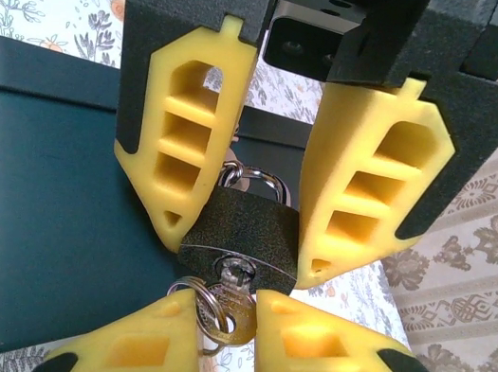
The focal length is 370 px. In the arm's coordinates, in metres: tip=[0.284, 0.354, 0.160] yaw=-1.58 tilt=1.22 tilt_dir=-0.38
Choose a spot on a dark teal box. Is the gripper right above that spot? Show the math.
Dark teal box: pixel (9, 207)
Going straight down, the gripper lands at: (225, 310)
Error right in the image ≈ -0.051 m
Error up in the image ≈ 0.018 m
Image right, in the arm's axes = (cos(yaw), sin(yaw)) = (cos(-1.58), sin(-1.58)) = (-0.009, -1.000)
Image up, in the arm's axes = (-sin(yaw), cos(yaw)) = (1.000, -0.009)
Move = error right × image right + error up × image up = -0.051 × (-0.009, -1.000) + 0.018 × (1.000, -0.009) = (0.018, 0.051) m
New position = tip + move = (0.284, 0.354) + (0.018, 0.051) = (0.302, 0.405) m
Distance to move = √(0.018² + 0.051²) = 0.054 m
Lined up (within 0.02 m)? 0.054 ≥ 0.02, so no
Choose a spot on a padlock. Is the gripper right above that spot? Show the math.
Padlock: pixel (242, 226)
Going straight down, the gripper lands at: (225, 310)
Error right in the image ≈ -0.001 m
Error up in the image ≈ 0.020 m
Image right, in the arm's axes = (cos(yaw), sin(yaw)) = (cos(-1.58), sin(-1.58)) = (-0.009, -1.000)
Image up, in the arm's axes = (-sin(yaw), cos(yaw)) = (1.000, -0.009)
Move = error right × image right + error up × image up = -0.001 × (-0.009, -1.000) + 0.020 × (1.000, -0.009) = (0.020, 0.001) m
New position = tip + move = (0.284, 0.354) + (0.020, 0.001) = (0.304, 0.355) m
Distance to move = √(0.020² + 0.001²) = 0.02002 m
Lined up (within 0.02 m)? 0.02002 ≥ 0.02, so no
